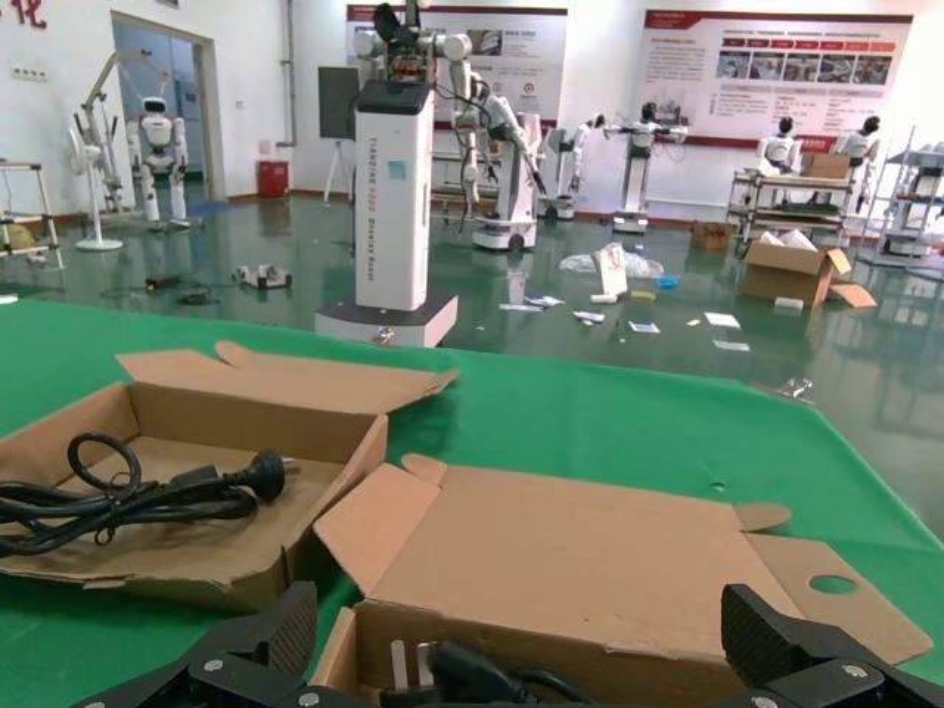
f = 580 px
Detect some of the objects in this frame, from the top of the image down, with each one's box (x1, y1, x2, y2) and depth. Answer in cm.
white robot: [316, 0, 472, 347], 251.0 cm
wall poster: [345, 4, 568, 125], 613.4 cm
wall poster: [634, 10, 913, 152], 589.6 cm
white robot: [472, 74, 546, 251], 504.7 cm
white robot: [125, 97, 190, 229], 560.2 cm
white robot: [603, 102, 687, 235], 625.6 cm
white robot: [538, 112, 605, 220], 634.0 cm
white robot: [832, 115, 881, 214], 537.8 cm
white robot: [757, 117, 802, 174], 557.1 cm
white standing fan: [69, 128, 122, 251], 519.7 cm
red box: [258, 161, 289, 198], 715.1 cm
metal cart: [0, 161, 63, 270], 415.0 cm
metal cart: [727, 170, 854, 251], 540.2 cm
open cardboard box: [743, 242, 876, 308], 440.1 cm
clear plastic bag: [559, 251, 664, 279], 479.2 cm
open cardboard box: [0, 342, 457, 611], 51.9 cm
black power cable: [0, 432, 286, 558], 37.4 cm
open cardboard box: [313, 456, 932, 708], 32.0 cm
black power cable: [429, 640, 596, 704], 25.5 cm

